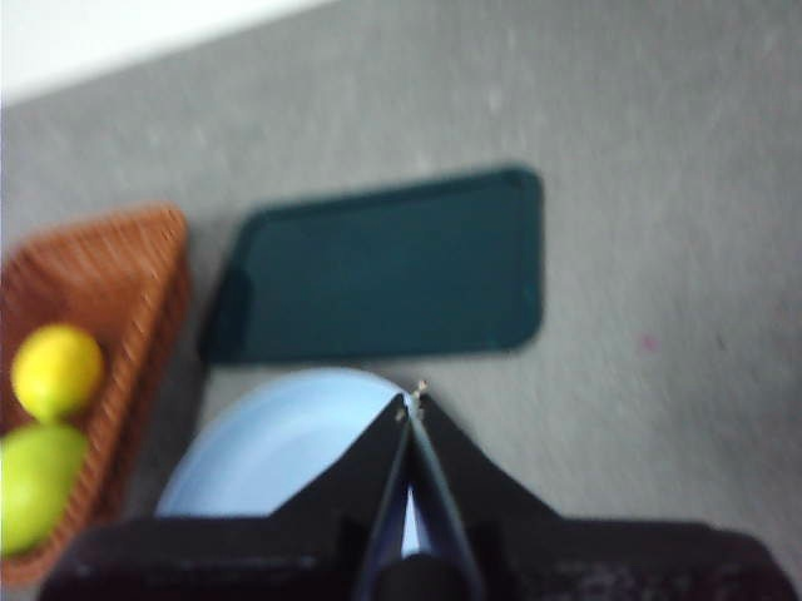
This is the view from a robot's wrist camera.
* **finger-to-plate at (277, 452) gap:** 28 cm
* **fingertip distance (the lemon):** 37 cm
